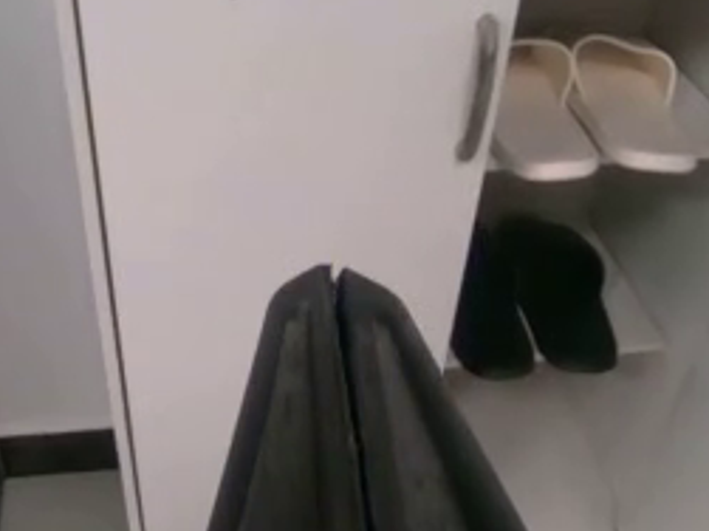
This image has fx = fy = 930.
<question>Which one is deeper in the image, the black slipper @ (560, 272) or the dark baseboard @ (32, 453)?</question>
<answer>The dark baseboard sits farther back.</answer>
<question>What's the grasp width for the black slipper @ (560, 272), in centimetres?</question>
<answer>I'd estimate 8.7 cm.</answer>
<question>How far is the dark baseboard @ (32, 453) away from the black slipper @ (560, 272), in centimetres?</question>
<answer>It's about 67.1 cm.</answer>
